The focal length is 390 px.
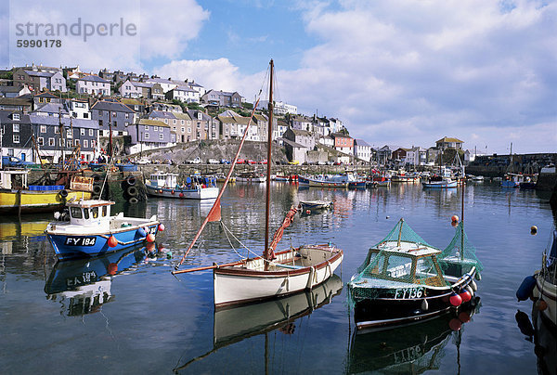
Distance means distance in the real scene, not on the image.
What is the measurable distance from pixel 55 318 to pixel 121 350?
4091 millimetres

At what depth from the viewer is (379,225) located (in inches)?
1547

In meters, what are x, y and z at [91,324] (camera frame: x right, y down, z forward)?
(-6.76, 4.95, 14.27)

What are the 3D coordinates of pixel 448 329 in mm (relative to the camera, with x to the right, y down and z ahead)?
(6244, 5223, 14477)

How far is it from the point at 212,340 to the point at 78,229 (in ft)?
44.6

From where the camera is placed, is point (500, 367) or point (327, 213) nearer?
point (500, 367)

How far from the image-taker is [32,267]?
69.5 feet

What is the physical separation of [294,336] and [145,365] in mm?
5038

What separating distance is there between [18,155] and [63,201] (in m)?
41.4

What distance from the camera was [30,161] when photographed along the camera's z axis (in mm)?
73562

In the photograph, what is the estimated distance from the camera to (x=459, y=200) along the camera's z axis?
64938mm

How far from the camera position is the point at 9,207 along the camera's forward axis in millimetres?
37469

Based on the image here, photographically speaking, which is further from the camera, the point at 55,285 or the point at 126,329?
the point at 55,285

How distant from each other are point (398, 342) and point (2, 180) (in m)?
42.7

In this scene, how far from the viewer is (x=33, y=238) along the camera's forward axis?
1129 inches

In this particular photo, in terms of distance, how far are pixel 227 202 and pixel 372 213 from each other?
63.7 ft

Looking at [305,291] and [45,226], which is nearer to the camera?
[305,291]

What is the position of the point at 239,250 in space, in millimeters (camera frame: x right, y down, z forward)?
(-2618, 4157, 26203)

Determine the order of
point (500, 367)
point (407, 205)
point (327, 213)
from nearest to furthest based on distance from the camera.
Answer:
point (500, 367), point (327, 213), point (407, 205)

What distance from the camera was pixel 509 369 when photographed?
11.8 metres

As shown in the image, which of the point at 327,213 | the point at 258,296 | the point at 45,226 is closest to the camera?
the point at 258,296

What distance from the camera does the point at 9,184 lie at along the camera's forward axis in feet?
134

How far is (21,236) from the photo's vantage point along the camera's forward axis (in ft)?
95.8
